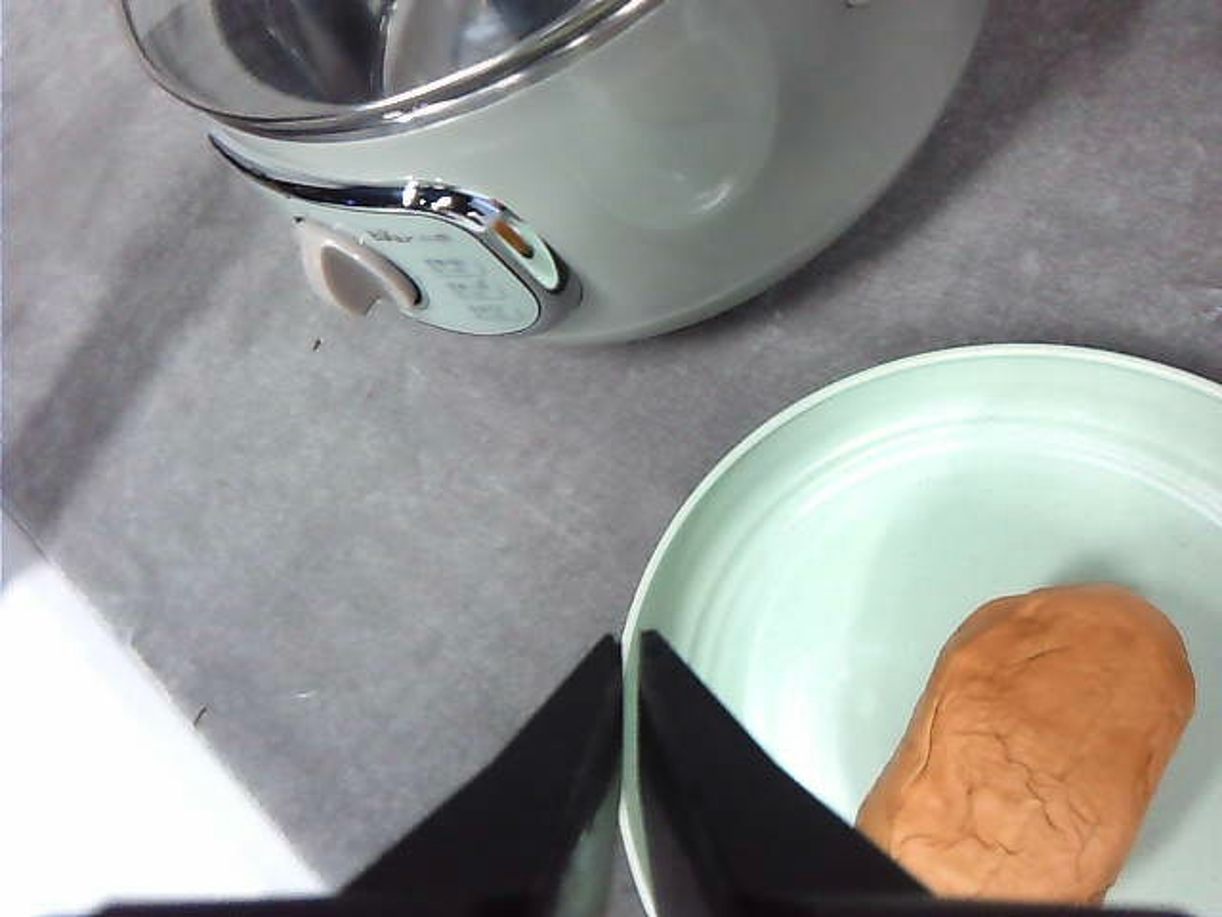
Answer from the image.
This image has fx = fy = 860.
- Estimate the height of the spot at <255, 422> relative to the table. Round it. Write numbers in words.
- Zero centimetres.
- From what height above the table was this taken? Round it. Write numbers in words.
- Twenty-six centimetres.
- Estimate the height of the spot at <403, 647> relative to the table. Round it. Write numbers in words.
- Zero centimetres.
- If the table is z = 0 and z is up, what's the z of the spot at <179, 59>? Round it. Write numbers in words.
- Thirteen centimetres.
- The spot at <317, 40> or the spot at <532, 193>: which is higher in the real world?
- The spot at <532, 193>.
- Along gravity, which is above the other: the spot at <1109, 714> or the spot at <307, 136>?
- The spot at <307, 136>.
